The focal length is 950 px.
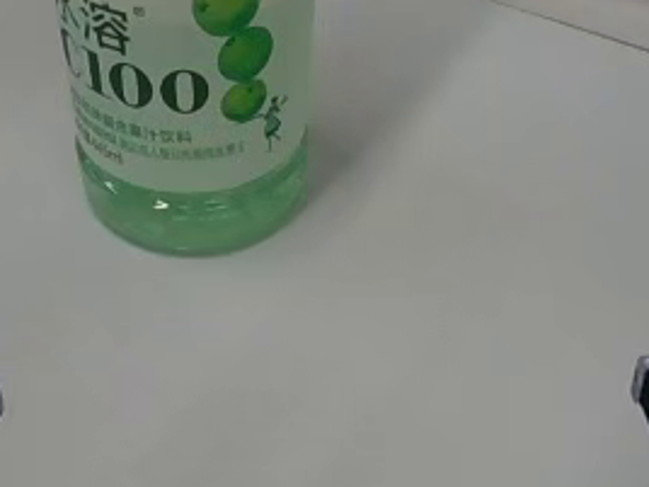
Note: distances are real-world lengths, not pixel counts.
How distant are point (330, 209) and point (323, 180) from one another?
1.2 cm

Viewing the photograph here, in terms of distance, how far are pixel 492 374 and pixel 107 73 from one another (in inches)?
4.52

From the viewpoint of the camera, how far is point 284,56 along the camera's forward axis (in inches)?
8.76

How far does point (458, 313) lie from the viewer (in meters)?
0.25

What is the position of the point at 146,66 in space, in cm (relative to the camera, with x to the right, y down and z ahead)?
(-3.9, -3.9, 21.1)

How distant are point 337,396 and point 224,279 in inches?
1.81

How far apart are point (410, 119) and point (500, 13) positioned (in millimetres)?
68

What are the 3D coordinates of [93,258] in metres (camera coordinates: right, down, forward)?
(-0.061, 0.004, 0.250)

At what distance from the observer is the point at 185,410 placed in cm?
21.9

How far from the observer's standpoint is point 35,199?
263mm

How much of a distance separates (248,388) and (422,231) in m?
0.07

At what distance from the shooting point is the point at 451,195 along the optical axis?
10.91 inches

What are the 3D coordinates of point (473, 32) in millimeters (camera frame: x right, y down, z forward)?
(49, -70, 333)

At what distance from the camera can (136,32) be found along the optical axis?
0.675 ft

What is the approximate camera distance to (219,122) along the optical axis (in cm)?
22.3

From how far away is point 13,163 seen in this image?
0.27 meters

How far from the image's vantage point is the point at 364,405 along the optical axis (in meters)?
0.22

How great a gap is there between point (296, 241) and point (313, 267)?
10 mm
